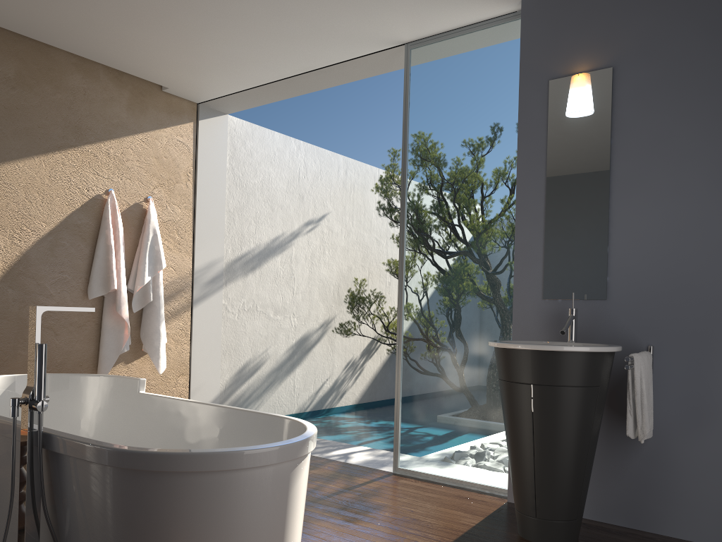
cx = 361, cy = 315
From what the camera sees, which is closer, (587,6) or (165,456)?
(165,456)

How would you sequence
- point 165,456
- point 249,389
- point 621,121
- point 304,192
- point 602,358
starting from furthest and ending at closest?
point 304,192 → point 249,389 → point 621,121 → point 602,358 → point 165,456

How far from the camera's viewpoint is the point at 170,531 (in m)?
1.99

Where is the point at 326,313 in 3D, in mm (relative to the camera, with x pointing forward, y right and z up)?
(7262, -398, 30)

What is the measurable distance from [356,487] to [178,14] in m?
3.24

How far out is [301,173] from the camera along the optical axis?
6.87m

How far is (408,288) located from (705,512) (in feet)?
7.15

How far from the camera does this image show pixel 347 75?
497cm

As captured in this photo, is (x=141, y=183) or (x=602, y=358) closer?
(x=602, y=358)

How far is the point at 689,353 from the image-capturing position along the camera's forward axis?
3.15 metres

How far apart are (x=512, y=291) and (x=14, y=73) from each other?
3811 millimetres

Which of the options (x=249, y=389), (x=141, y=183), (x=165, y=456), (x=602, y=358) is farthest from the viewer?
(x=249, y=389)

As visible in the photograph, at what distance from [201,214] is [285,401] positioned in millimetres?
2190

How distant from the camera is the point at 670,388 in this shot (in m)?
3.21

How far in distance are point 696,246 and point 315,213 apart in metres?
4.57

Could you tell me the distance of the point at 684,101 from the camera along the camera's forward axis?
10.5ft

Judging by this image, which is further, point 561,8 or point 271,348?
point 271,348

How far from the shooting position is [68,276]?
4809mm

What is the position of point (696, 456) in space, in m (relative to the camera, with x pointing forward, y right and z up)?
(3.13, 1.68, -0.70)

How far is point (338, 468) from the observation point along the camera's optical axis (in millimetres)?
4437

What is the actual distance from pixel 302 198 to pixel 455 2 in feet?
11.1

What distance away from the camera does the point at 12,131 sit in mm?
4456

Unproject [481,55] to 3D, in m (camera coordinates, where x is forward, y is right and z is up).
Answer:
(4.02, 0.77, 1.68)
